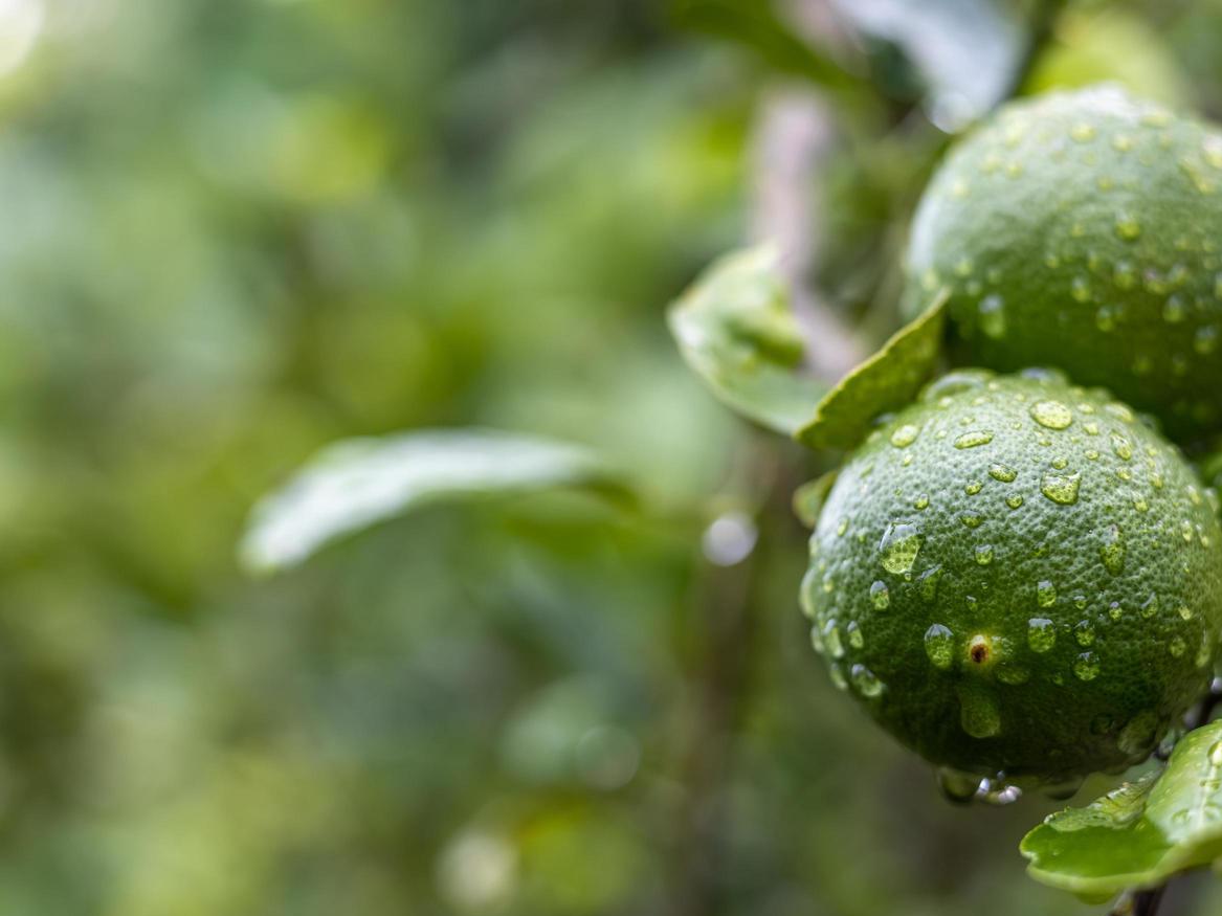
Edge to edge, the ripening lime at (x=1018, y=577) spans 4.8 cm.
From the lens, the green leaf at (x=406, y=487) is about 30.7 cm away.
